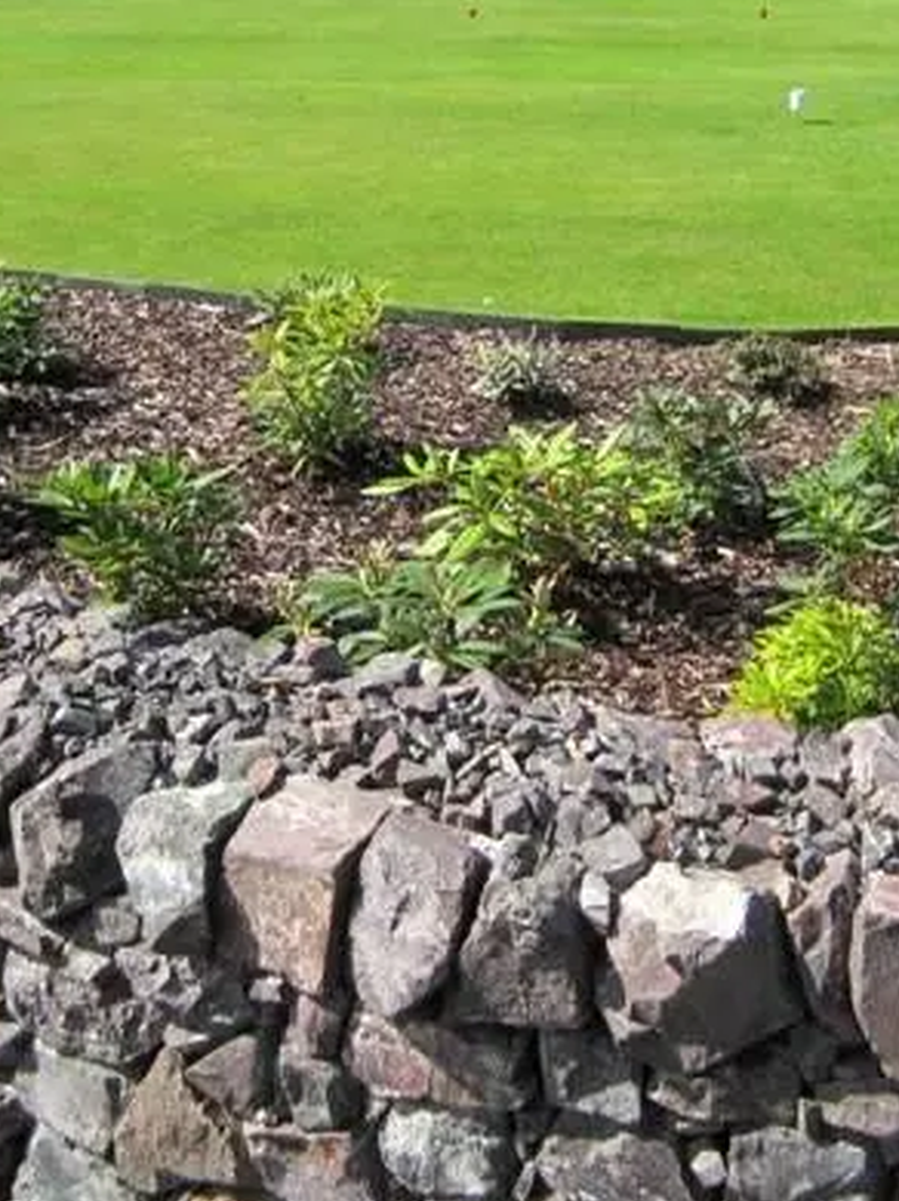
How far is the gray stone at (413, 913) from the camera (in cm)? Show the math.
Endpoints: (434, 820), (378, 1014)
Real size ≈ 37.6 cm
Size in the image = √((434 - 378)² + (1014 - 820)²) = 202 px
Focal length ≈ 1810 px
Distance from the camera = focal length × real size / size in the image = 1810 × 37.6 / 202 = 336.9 cm
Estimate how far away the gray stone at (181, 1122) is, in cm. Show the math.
Endpoints: (167, 1049), (167, 1190)
Real size ≈ 28.0 cm
Size in the image = 1190 - 1049 = 141 px
Distance from the camera = focal length × real size / size in the image = 1810 × 28.0 / 141 = 359.4 cm
